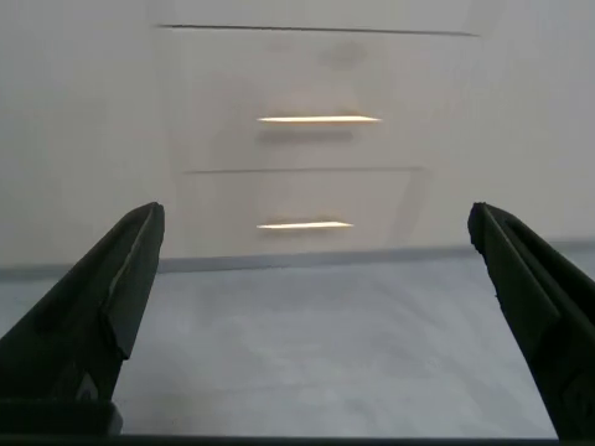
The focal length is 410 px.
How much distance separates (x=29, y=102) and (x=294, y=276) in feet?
1.86

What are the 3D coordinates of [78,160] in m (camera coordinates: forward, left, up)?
(0.625, 0.344, 0.099)

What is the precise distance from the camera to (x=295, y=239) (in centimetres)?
85.8

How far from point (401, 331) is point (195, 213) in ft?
1.53

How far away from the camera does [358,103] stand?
0.63 meters

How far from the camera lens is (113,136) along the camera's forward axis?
1.981ft

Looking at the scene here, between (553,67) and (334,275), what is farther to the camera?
(334,275)

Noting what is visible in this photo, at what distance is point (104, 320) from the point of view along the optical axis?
3.46 inches

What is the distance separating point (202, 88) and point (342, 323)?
51.1 cm

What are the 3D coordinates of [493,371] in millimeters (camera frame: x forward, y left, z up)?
(771, -373, -282)

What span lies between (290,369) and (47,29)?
63.5cm

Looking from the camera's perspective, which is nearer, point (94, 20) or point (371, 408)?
point (94, 20)

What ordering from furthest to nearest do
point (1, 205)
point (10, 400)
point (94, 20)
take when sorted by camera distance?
point (1, 205)
point (94, 20)
point (10, 400)

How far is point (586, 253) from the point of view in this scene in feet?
3.45

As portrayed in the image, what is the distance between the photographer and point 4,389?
68 mm

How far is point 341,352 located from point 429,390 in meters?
0.17

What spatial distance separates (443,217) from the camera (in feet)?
2.87

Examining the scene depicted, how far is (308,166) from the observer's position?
710 mm

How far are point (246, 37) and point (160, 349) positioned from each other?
55.4cm

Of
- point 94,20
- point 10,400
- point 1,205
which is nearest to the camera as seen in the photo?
point 10,400

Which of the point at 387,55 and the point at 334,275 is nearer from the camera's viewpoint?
the point at 387,55

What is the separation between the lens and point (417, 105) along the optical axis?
2.137 feet

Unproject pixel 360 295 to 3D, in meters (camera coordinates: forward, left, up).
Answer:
(0.857, -0.132, -0.153)
